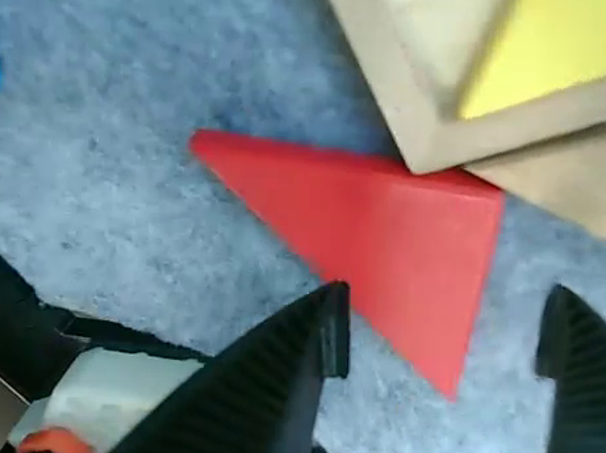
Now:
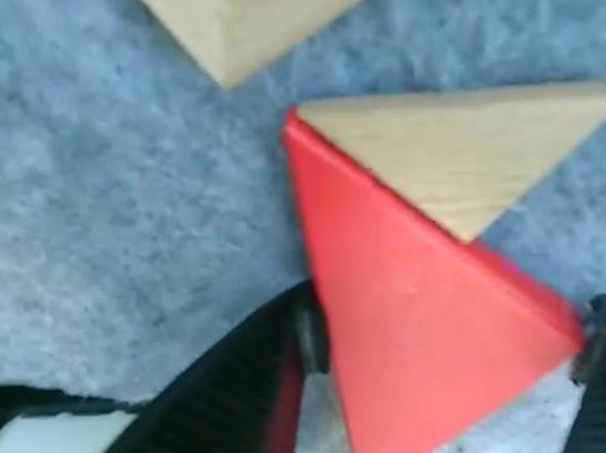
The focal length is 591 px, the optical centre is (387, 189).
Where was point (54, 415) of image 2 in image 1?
[132, 353]
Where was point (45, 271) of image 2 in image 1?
[188, 242]
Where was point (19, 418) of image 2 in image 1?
[100, 349]
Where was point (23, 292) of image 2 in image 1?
[160, 254]
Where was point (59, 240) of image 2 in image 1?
[212, 223]
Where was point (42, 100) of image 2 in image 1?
[249, 126]
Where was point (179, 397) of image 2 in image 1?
on the gripper
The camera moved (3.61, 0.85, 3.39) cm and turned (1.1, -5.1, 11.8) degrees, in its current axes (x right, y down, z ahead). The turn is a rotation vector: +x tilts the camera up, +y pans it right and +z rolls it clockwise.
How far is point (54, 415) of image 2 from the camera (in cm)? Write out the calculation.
In image 1: (132, 353)
Lens distortion: small
With the camera's turn undone = (132, 353) rotated by (-1.1, 5.1, -11.8) degrees = (229, 402)
Parallax in x = 229 − 54 = 175 px
Pixels from centre = 229 − 387 = -158 px
Depth = (focal length × move right − pixels from centre × move ahead) / parallax = (591 × 3.61 − (-158) × 3.39) / 175 = (2133.51 − (-535.62)) / 175 = 2669.13 / 175 = 15.3 cm
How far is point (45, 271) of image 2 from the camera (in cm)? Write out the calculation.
In image 1: (188, 242)
Lens distortion: small
With the camera's turn undone = (188, 242) rotated by (-1.1, 5.1, -11.8) degrees = (260, 285)
Parallax in x = 260 − 45 = 215 px
Pixels from centre = 260 − 387 = -127 px
Depth = (focal length × move right − pixels from centre × move ahead) / parallax = (591 × 3.61 − (-127) × 3.39) / 215 = (2133.51 − (-430.53)) / 215 = 2564.04 / 215 = 11.9 cm
